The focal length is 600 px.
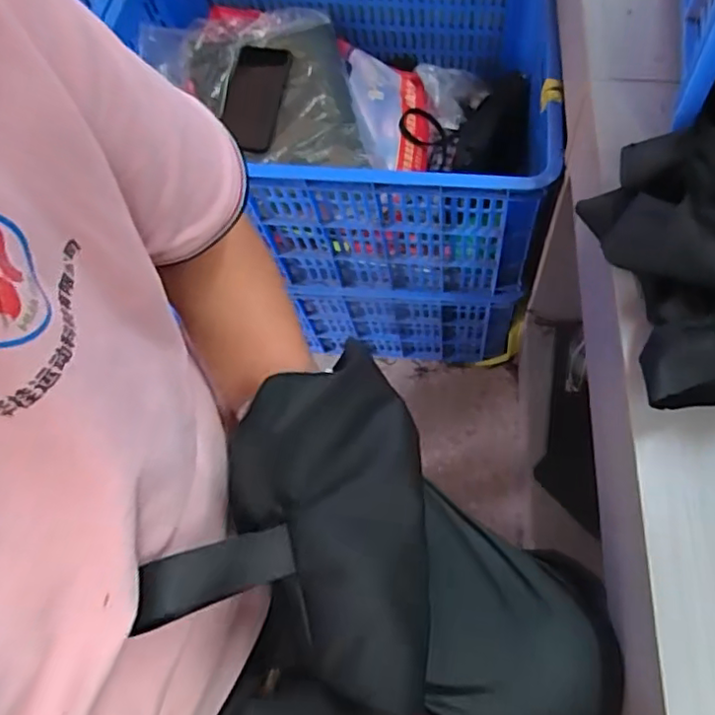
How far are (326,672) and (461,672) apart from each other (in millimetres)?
152

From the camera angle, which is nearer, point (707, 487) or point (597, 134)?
point (707, 487)

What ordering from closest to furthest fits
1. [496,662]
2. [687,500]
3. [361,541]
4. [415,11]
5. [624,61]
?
1. [361,541]
2. [687,500]
3. [496,662]
4. [624,61]
5. [415,11]

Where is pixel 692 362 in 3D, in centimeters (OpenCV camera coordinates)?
(20.6, 0.4, 33.8)

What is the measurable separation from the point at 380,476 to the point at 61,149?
0.755 feet

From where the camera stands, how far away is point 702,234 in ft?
1.14

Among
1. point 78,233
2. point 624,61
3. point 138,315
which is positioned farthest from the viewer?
point 624,61

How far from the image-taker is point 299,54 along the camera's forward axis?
0.85 metres

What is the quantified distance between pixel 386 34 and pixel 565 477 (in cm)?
74.4

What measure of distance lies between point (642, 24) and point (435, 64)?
457 millimetres

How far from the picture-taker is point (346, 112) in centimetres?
82.5

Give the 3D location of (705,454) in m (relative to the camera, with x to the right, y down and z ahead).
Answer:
(0.241, 0.067, 0.389)

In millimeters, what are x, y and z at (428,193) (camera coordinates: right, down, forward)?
(86, -192, 672)

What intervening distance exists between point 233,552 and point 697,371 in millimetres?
280

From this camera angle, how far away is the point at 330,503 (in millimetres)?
356

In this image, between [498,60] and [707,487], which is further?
[498,60]

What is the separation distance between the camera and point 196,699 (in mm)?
416

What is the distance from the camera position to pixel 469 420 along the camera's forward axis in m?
1.14

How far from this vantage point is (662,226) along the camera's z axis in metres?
0.36

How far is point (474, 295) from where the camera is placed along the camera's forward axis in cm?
91.8

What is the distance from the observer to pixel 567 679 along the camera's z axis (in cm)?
42.1

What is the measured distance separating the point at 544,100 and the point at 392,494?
55.4 cm

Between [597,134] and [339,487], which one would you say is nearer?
[339,487]
